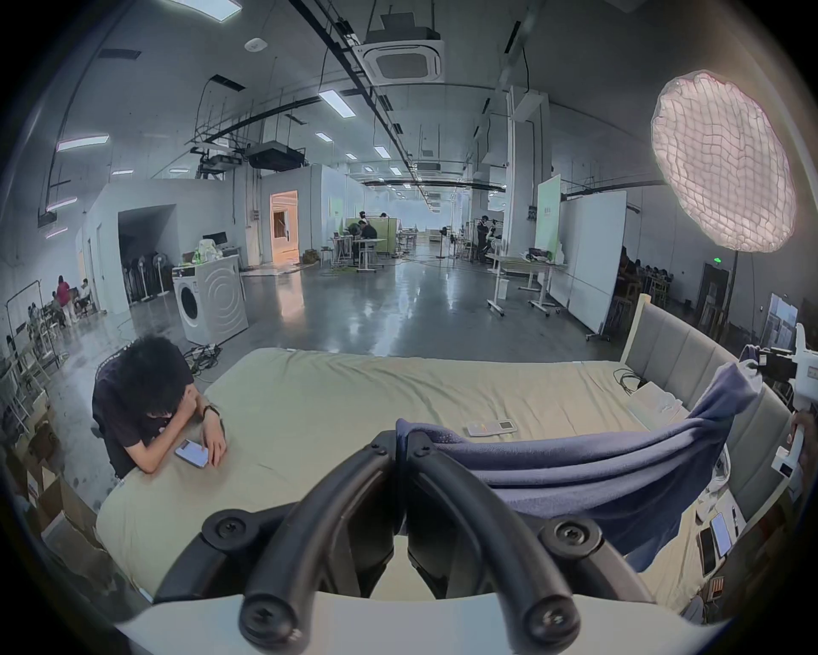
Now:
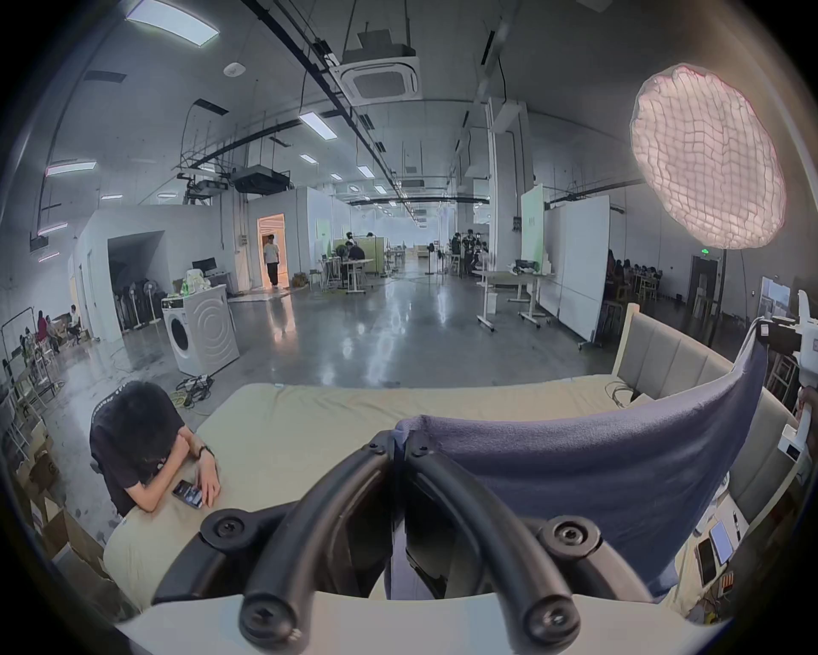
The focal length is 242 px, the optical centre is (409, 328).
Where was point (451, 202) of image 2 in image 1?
[466, 188]
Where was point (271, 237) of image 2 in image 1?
[283, 214]
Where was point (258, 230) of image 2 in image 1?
[270, 206]
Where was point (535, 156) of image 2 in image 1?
[554, 148]
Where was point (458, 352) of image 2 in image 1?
[467, 334]
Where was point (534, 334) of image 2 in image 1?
[543, 322]
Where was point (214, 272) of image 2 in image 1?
[224, 246]
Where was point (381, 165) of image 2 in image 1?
[398, 147]
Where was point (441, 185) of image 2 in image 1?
[457, 170]
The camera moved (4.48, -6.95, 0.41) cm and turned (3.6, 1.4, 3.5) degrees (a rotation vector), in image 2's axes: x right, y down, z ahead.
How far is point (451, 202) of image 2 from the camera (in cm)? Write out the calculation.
Same point in image 1: (466, 188)
Lens distortion: too large to triangulate
Depth ≈ 634.6 cm
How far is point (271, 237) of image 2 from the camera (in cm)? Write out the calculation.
Same point in image 1: (283, 214)
Lens distortion: too large to triangulate
Depth ≈ 607.9 cm
